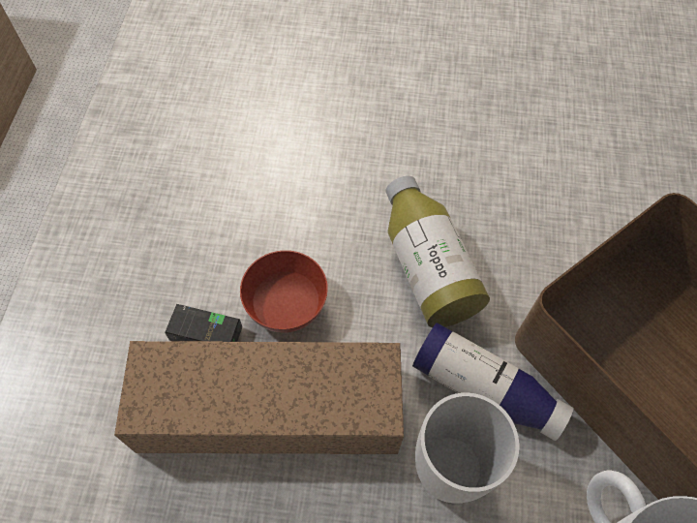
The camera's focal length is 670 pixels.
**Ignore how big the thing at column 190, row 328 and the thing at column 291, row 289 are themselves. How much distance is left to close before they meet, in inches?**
approx. 0.3 inches

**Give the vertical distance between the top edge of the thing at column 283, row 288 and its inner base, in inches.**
approx. 1.0 inches

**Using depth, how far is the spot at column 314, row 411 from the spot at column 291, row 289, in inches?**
approx. 5.5 inches

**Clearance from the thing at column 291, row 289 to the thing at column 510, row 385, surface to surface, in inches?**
approx. 3.5 inches

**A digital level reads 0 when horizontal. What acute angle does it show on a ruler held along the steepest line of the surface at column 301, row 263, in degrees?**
approx. 72°

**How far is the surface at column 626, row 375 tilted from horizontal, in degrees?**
approx. 0°

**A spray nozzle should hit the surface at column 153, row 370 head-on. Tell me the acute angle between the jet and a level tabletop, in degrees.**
approx. 90°

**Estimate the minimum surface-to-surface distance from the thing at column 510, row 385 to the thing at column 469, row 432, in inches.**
approx. 1.0 inches

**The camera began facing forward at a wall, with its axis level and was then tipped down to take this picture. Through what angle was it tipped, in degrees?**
approx. 62°

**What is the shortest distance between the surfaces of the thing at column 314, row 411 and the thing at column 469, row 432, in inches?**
approx. 0.4 inches

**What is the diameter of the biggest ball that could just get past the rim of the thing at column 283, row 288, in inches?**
approx. 2.9 inches

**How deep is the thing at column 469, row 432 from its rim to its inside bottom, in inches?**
approx. 3.5 inches

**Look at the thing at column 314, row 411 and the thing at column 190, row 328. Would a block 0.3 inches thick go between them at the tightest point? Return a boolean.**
true

